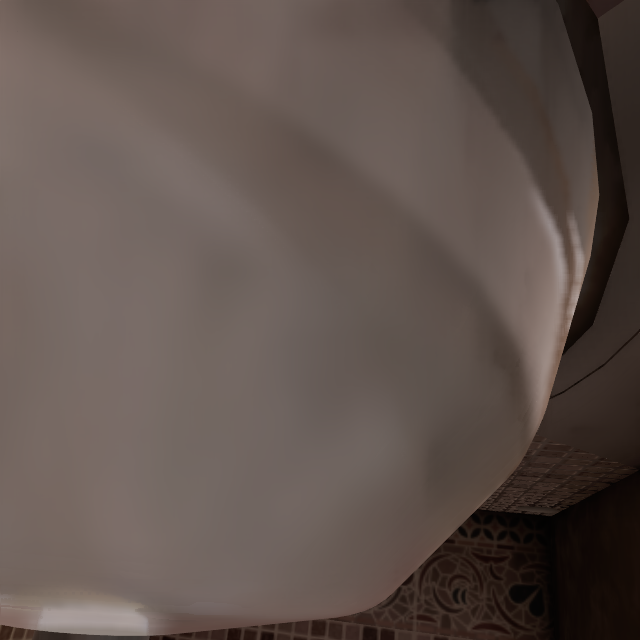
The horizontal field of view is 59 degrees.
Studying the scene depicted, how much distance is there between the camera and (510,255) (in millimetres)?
115

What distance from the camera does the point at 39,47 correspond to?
64 millimetres

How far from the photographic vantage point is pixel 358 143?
0.275ft

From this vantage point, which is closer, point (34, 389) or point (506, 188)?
point (34, 389)

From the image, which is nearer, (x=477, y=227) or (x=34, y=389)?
(x=34, y=389)

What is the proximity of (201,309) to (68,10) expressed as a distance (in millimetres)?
40

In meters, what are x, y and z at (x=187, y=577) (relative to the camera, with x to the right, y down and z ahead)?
(-0.026, 0.050, 0.109)

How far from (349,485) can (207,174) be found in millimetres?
71

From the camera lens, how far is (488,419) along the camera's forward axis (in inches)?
5.26

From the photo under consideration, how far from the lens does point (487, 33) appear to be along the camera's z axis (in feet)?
0.329

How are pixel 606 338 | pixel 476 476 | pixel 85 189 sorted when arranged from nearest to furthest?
pixel 85 189, pixel 476 476, pixel 606 338

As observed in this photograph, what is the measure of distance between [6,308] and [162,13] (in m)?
0.042

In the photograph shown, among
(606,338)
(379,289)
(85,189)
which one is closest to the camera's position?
(85,189)

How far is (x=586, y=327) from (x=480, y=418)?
0.155m

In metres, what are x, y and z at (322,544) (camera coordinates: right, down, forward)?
(0.001, 0.049, 0.123)

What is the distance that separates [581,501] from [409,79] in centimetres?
61.0

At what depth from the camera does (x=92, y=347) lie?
0.080 meters

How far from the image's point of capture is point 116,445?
0.088 metres

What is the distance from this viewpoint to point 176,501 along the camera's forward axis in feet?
0.321

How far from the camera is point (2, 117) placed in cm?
6.4

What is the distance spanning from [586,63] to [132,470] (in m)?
0.134

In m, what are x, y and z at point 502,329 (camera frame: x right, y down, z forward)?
(0.038, 0.002, 0.119)

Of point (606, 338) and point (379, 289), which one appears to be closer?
point (379, 289)
